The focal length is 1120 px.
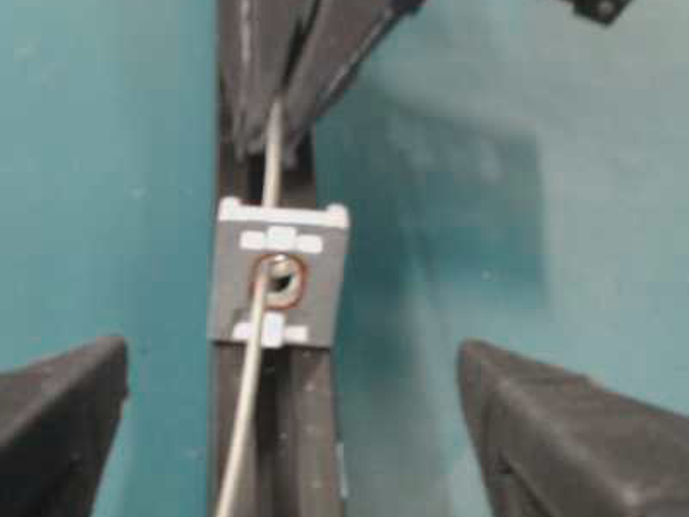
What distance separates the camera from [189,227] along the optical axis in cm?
25.6

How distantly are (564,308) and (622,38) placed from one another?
126 millimetres

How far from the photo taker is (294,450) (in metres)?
0.168

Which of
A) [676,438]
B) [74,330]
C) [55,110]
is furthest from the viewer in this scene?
[55,110]

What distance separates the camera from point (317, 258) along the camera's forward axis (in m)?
0.170

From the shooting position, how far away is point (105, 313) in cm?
23.3

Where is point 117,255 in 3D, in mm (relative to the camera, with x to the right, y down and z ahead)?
(-50, -1, 246)

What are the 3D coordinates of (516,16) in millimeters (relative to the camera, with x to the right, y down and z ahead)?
(52, -74, 347)

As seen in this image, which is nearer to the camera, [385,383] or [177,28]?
[385,383]

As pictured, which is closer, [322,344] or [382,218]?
[322,344]

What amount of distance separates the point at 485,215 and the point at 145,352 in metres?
0.094

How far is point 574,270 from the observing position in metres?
0.264

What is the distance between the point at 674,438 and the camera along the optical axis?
0.095 m

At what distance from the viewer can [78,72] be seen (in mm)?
295

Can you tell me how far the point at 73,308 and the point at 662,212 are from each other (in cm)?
14.9

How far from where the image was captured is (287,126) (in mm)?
193

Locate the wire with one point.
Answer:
(234, 466)

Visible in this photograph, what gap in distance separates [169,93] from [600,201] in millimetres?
114
